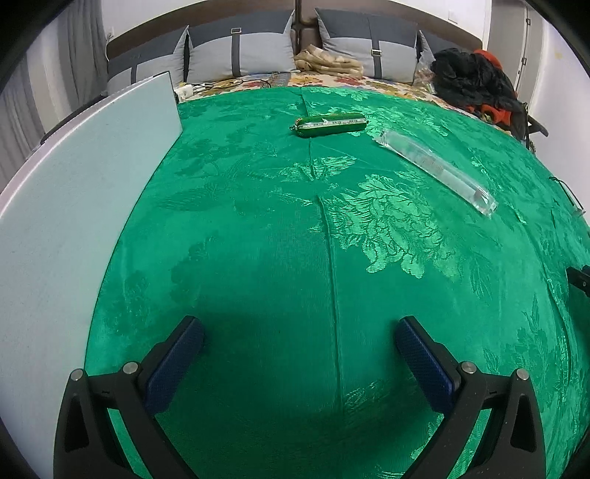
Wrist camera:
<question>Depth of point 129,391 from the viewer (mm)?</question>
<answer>That's 48 millimetres.</answer>
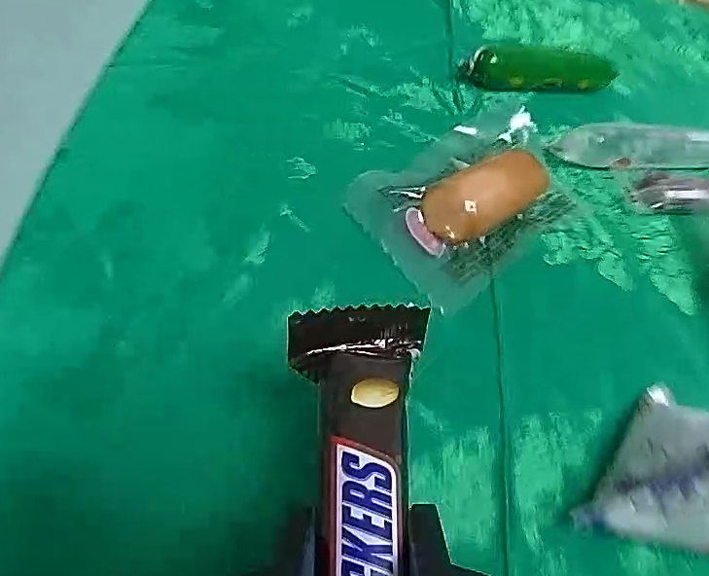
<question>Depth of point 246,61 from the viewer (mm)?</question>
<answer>That's 278 millimetres.</answer>
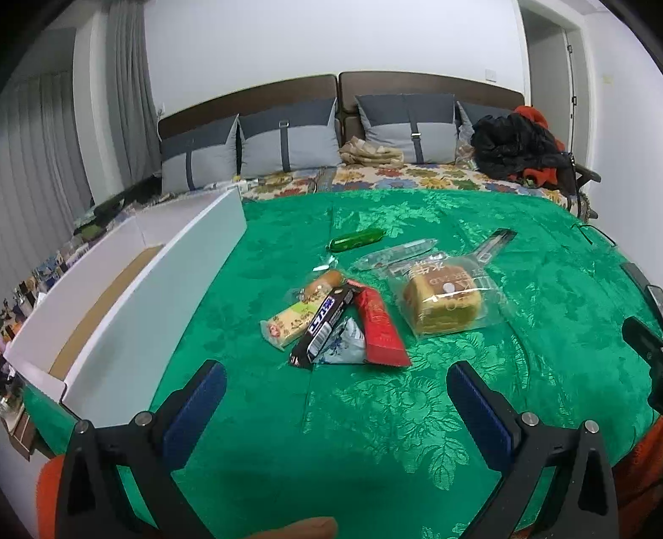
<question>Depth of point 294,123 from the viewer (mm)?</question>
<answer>That's 1247 millimetres.</answer>
